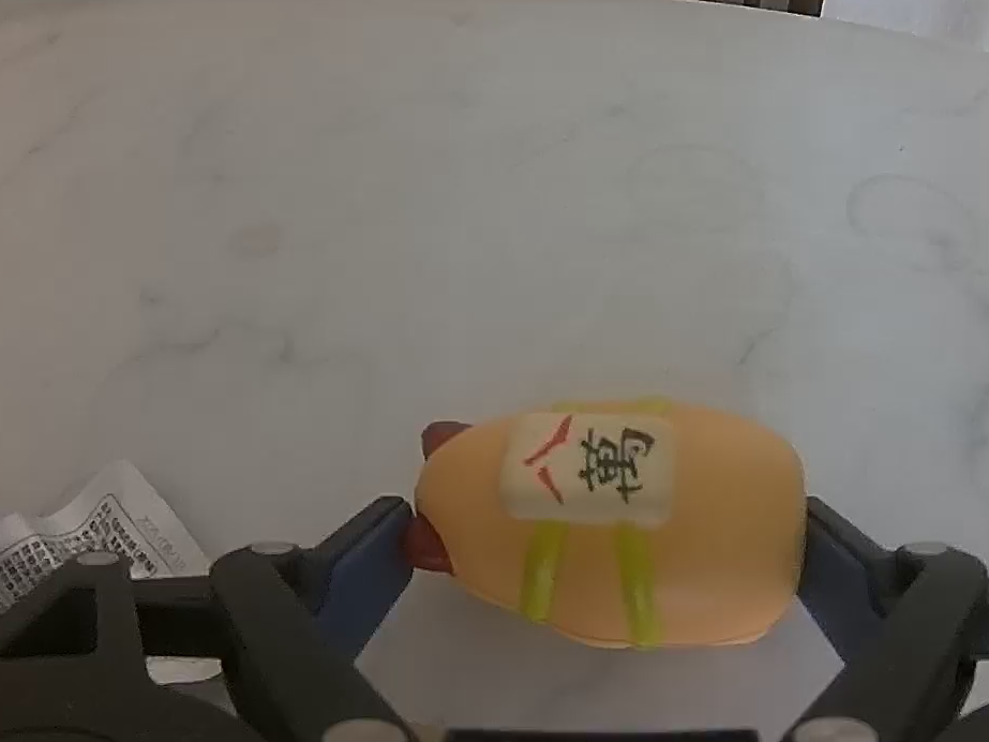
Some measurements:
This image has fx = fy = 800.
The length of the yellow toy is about 63 mm.
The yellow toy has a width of 40 mm.
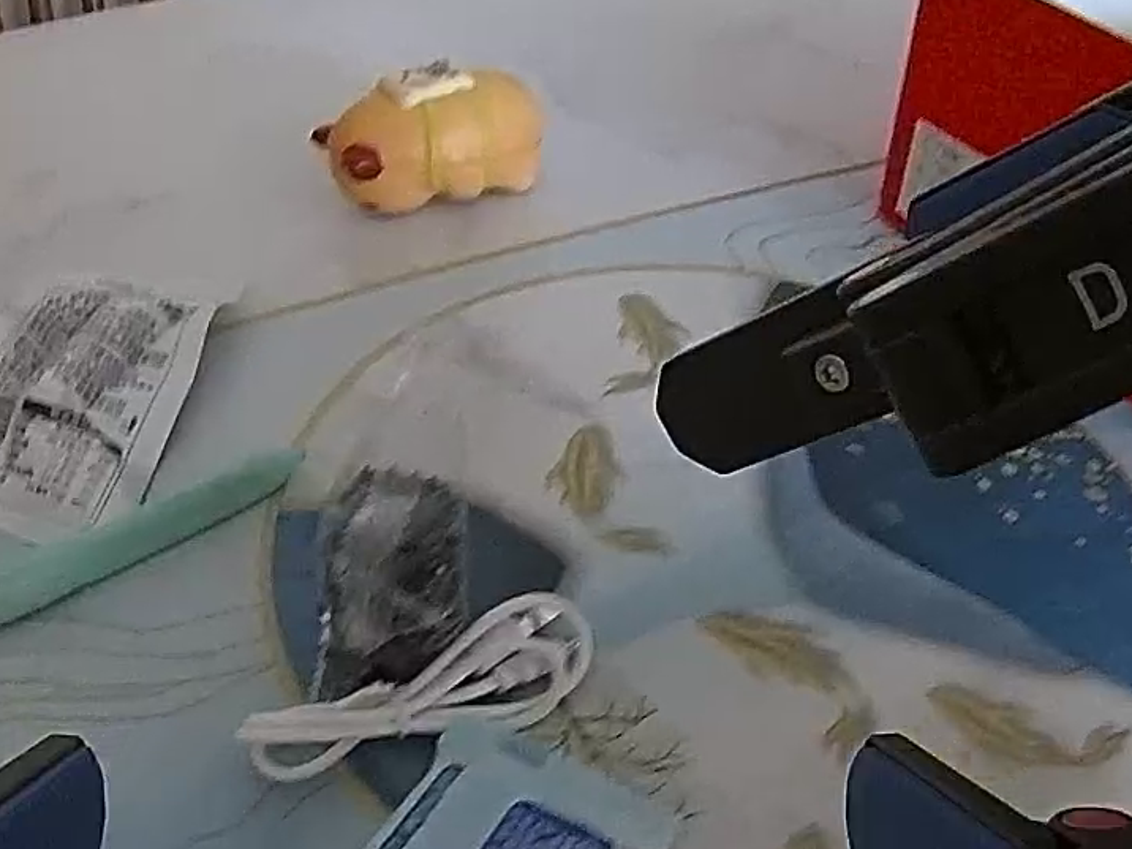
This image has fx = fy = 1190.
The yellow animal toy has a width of 42 mm.
